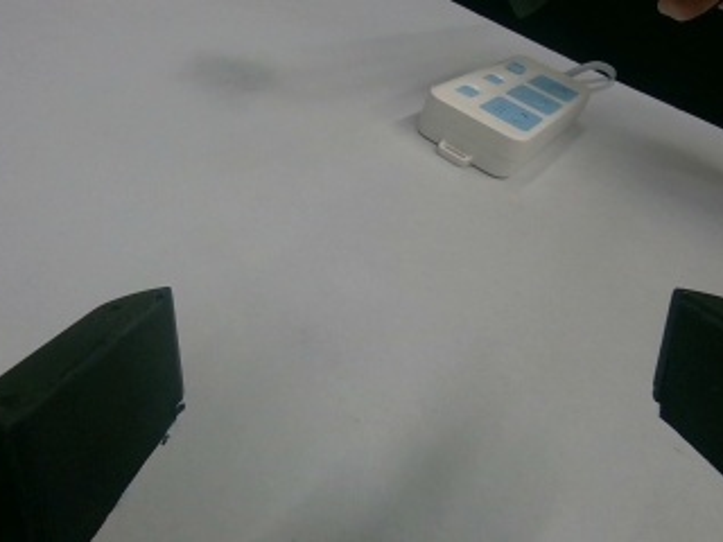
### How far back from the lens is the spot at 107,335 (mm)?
approx. 68 mm

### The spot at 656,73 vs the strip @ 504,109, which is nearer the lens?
the strip @ 504,109

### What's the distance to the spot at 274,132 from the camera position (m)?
approx. 0.285 m

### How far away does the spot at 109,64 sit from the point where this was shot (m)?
approx. 0.296 m

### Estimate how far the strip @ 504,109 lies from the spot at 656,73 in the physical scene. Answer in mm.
approx. 353 mm

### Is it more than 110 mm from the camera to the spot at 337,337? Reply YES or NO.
YES

